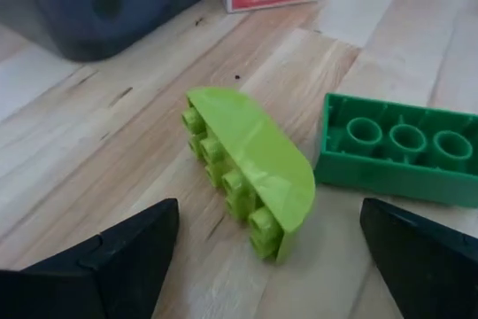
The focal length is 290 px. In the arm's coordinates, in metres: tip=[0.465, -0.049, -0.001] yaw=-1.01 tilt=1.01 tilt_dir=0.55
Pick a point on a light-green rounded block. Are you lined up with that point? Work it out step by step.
Light-green rounded block: at (250, 177)
Spot straight below the gripper: (274, 212)
Offset right in the picture ≈ -0.010 m
Offset up in the picture ≈ -0.003 m
Picture right, in the arm's axes = (cos(yaw), sin(yaw)) = (cos(-1.01), sin(-1.01)) = (0.532, -0.847)
Picture up, in the arm's axes = (-sin(yaw), cos(yaw)) = (0.847, 0.532)
Move = offset right · picture right + offset up · picture up = -0.010 · (0.532, -0.847) + (-0.003) · (0.847, 0.532) = (-0.008, 0.007) m
New position = tip + move = (0.465, -0.049) + (-0.008, 0.007) = (0.457, -0.042) m
Length of the move = √((-0.008)² + 0.007²) = 0.011 m
Lined up (within 0.02 m)? 0.011 < 0.02, so yes
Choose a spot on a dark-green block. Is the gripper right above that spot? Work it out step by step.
Dark-green block: at (410, 151)
Spot straight below the gripper: (274, 212)
Offset right in the picture ≈ 0.048 m
Offset up in the picture ≈ 0.014 m
Picture right, in the arm's axes = (cos(yaw), sin(yaw)) = (cos(-1.01), sin(-1.01)) = (0.532, -0.847)
Picture up, in the arm's axes = (-sin(yaw), cos(yaw)) = (0.847, 0.532)
Move = offset right · picture right + offset up · picture up = 0.048 · (0.532, -0.847) + 0.014 · (0.847, 0.532) = (0.037, -0.033) m
New position = tip + move = (0.465, -0.049) + (0.037, -0.033) = (0.502, -0.082) m
Length of the move = √(0.037² + (-0.033)²) = 0.050 m
Lined up (within 0.02 m)? 0.050 ≥ 0.02, so no
